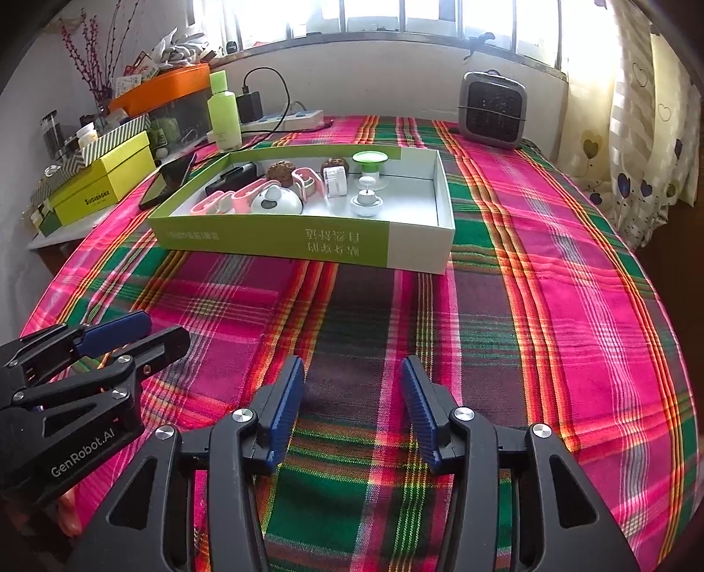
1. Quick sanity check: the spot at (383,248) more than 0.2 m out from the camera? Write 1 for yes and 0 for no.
0
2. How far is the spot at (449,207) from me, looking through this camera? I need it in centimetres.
16 cm
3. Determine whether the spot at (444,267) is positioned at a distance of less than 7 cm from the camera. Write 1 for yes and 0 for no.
0
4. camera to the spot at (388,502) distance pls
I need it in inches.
3 in
